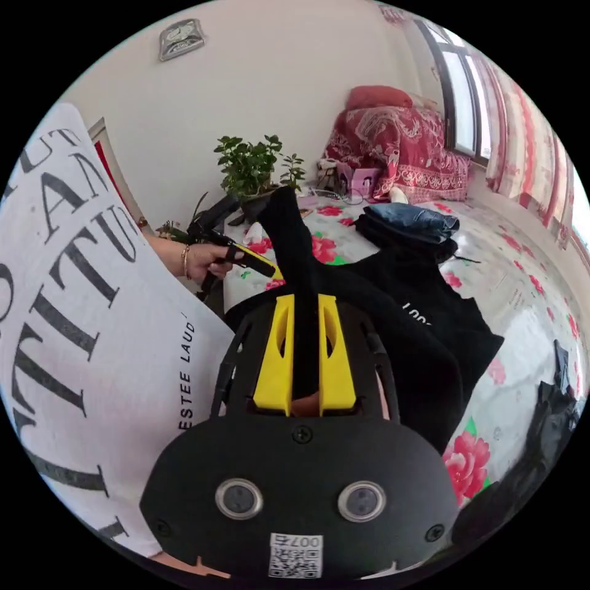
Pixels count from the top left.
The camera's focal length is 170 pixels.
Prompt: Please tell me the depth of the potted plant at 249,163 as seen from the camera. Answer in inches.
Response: 25.4 in

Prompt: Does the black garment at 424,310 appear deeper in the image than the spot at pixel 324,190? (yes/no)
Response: No

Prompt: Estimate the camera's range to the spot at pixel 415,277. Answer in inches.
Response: 18.4 in

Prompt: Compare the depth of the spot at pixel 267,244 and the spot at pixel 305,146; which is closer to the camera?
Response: The spot at pixel 267,244

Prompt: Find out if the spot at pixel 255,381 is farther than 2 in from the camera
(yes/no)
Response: Yes

